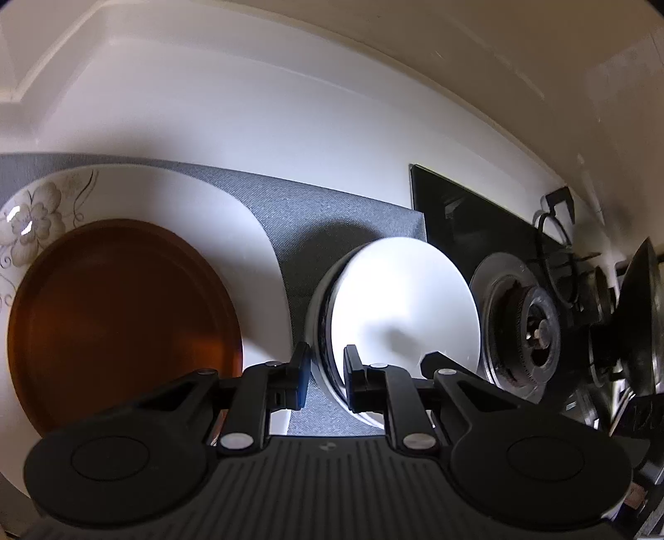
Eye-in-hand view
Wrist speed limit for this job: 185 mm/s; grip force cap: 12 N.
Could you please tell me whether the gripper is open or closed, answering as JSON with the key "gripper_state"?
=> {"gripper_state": "open"}
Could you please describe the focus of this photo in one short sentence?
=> The photo is mostly in focus, with the main items clearly visible.
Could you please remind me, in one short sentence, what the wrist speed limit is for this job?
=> The wrist speed limit is 185 mm/s.
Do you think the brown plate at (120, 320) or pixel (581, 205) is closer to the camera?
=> The brown plate at (120, 320)
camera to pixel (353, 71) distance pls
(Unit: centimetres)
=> Approx. 27.4cm
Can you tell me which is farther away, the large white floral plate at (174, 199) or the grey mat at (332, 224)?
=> The grey mat
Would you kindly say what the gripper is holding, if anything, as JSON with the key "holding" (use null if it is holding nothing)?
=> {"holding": null}
